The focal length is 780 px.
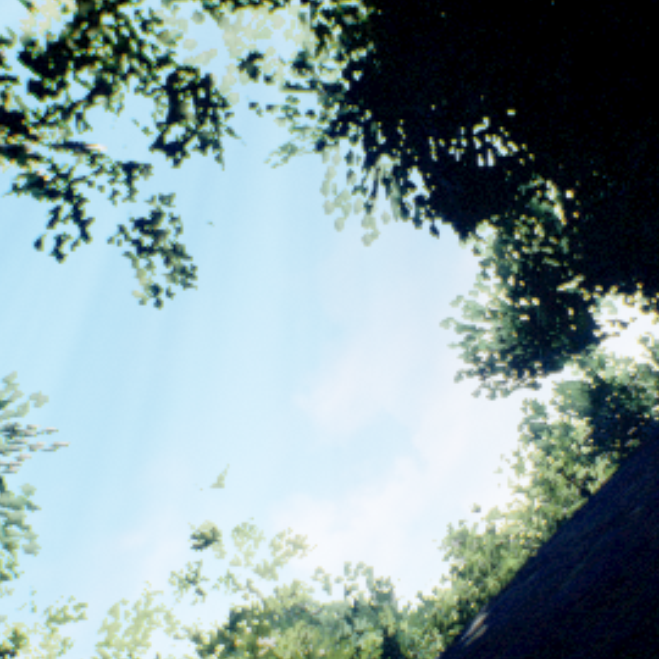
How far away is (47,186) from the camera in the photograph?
8891mm

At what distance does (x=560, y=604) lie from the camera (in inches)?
211

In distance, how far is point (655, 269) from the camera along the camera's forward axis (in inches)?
568

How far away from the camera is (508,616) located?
20.5 feet

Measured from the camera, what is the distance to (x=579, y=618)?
183 inches

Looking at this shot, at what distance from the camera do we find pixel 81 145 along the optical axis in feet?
23.2

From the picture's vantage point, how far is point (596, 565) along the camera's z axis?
5598 mm

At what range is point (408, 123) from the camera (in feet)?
49.8

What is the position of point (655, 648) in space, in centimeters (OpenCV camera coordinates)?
(151, 146, 331)

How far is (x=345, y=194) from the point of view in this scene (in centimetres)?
1561

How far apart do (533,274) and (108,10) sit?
36.9ft

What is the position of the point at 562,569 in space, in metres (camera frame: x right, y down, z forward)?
(2.02, 2.07, 6.35)

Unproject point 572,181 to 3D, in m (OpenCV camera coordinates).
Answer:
(5.03, -2.98, 15.85)
